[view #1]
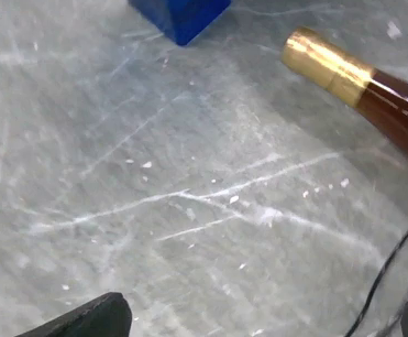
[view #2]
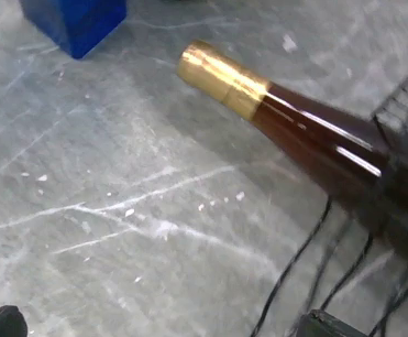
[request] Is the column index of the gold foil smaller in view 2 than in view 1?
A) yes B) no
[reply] A)
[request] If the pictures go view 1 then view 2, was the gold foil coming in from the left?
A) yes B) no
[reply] B)
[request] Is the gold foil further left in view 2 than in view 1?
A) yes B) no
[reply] A)
